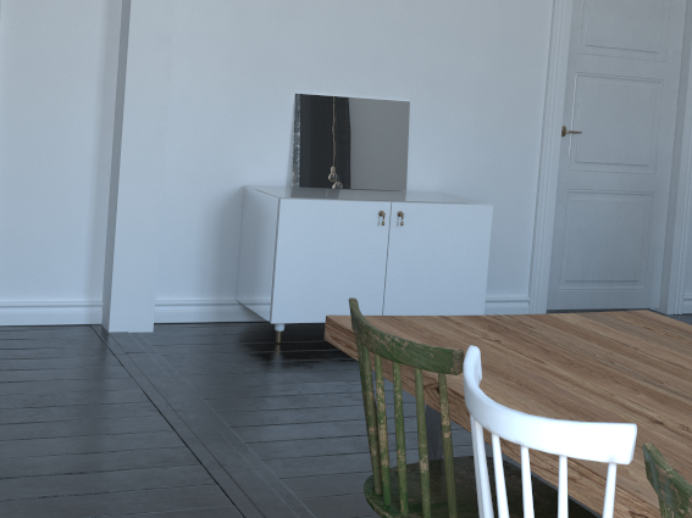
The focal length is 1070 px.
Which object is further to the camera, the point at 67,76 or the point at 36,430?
the point at 67,76

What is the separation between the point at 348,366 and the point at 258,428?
3.46 feet

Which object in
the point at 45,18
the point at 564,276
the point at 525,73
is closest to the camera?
the point at 45,18

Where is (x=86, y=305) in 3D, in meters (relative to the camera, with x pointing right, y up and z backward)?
(-1.31, -0.23, -5.45)

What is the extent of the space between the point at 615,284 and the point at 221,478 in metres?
3.97

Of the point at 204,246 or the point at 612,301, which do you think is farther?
the point at 612,301

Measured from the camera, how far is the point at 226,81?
5552mm

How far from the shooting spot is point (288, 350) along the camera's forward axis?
17.4 feet

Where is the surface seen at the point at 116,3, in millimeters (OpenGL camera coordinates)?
(-1148, 1278, -5246)

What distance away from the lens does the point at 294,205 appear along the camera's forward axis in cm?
523

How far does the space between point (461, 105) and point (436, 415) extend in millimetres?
3653

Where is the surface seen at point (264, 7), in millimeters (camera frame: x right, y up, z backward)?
(-432, 1325, -5562)

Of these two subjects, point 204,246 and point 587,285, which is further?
point 587,285

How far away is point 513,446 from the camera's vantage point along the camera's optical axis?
1.98 m

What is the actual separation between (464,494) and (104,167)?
346 cm

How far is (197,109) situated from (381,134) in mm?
1064

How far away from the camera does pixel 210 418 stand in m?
4.16

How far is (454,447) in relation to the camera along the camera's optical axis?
4.08 meters

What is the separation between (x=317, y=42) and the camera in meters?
5.72

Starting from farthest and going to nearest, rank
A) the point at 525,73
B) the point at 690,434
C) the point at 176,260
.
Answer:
1. the point at 525,73
2. the point at 176,260
3. the point at 690,434

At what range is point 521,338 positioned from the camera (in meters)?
2.70

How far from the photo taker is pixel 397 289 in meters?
5.54

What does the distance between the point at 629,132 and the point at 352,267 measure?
2337 millimetres
